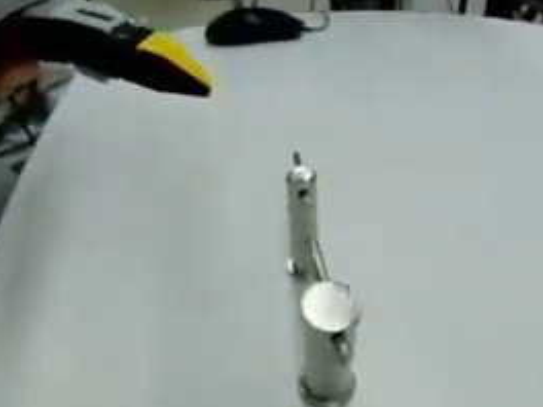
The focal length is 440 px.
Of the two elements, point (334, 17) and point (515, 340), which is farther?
point (334, 17)

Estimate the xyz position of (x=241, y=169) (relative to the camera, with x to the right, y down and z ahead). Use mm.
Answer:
(-20, -23, 297)

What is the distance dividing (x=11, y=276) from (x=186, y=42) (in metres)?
0.356

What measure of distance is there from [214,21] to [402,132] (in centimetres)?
27.3

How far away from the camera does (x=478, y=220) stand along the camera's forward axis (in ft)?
0.810

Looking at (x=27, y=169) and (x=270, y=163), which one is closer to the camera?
(x=270, y=163)

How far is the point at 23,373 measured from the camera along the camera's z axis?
0.193m

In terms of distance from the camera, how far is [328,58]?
1.406ft

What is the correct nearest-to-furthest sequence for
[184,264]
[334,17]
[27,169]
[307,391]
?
[307,391]
[184,264]
[27,169]
[334,17]

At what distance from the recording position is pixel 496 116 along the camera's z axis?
0.340 metres

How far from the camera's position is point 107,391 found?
18.3cm

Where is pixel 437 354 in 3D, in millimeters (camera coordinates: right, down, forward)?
(78, 69, 184)

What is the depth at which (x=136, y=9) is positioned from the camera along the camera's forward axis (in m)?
3.313

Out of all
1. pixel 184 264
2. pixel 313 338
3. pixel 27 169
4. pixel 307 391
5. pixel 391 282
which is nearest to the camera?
pixel 313 338

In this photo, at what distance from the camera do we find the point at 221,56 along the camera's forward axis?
453 mm

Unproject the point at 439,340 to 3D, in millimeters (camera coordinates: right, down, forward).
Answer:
(80, 63, 190)

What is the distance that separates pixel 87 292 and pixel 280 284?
0.364 ft

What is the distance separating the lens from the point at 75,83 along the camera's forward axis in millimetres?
458

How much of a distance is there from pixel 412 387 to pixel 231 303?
98mm

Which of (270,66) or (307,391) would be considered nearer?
(307,391)

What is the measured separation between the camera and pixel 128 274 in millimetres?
236

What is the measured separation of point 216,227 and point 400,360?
0.429 ft

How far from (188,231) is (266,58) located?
251 mm
